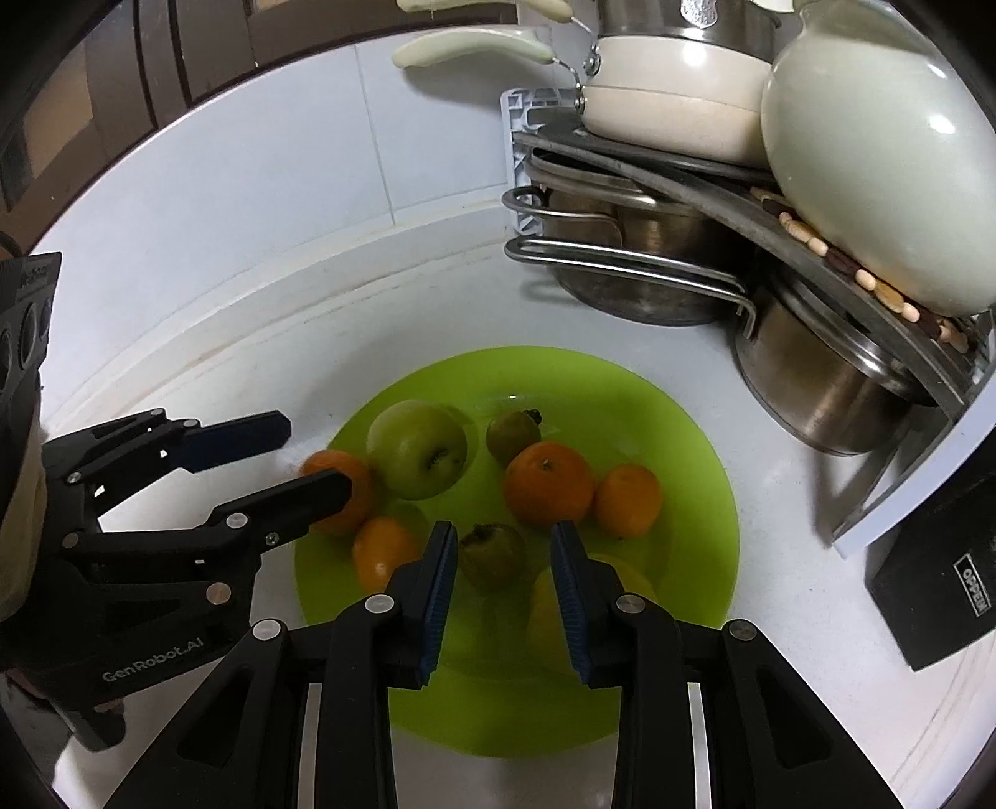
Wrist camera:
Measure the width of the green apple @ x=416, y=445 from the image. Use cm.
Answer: It measures about 4.5 cm.
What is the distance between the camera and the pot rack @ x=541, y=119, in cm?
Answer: I'd estimate 26.6 cm.
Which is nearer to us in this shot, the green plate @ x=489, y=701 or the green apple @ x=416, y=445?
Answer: That would be the green plate.
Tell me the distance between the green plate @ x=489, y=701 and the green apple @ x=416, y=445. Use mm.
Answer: roughly 116 mm
